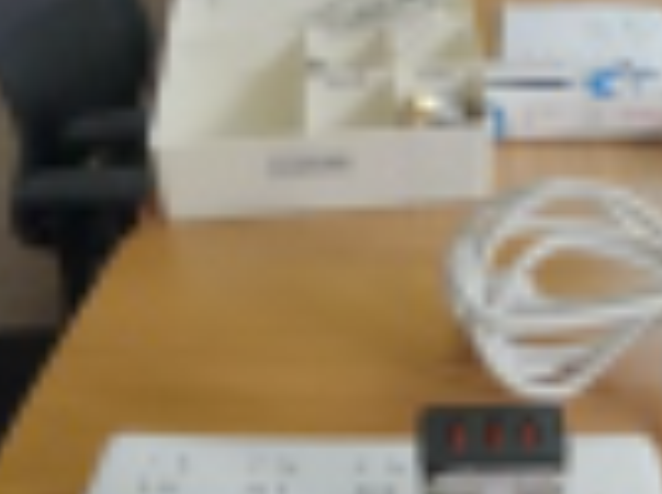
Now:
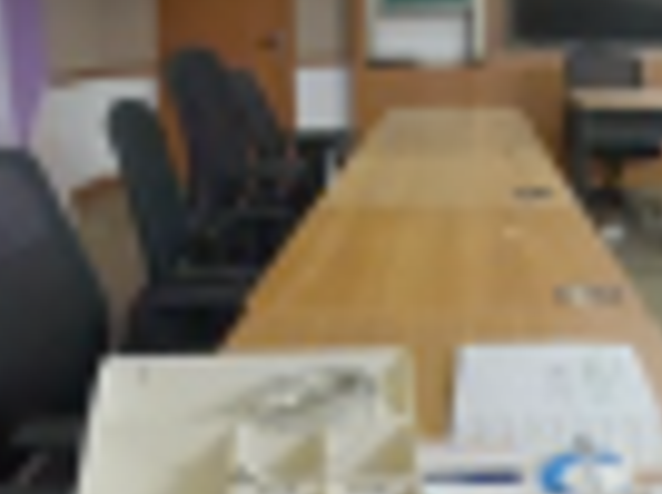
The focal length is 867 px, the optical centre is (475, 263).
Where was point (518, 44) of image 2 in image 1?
out of view
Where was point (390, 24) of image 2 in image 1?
out of view
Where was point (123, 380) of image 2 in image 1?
[194, 7]
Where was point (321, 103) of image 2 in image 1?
out of view
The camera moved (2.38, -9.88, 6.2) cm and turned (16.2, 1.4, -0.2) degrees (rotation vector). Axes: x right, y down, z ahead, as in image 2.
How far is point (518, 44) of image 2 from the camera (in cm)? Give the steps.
Match in image 1: out of view, so can't triangulate
Depth ≈ 544.0 cm
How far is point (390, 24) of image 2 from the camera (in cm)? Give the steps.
Match in image 1: out of view, so can't triangulate
Depth ≈ 539.7 cm
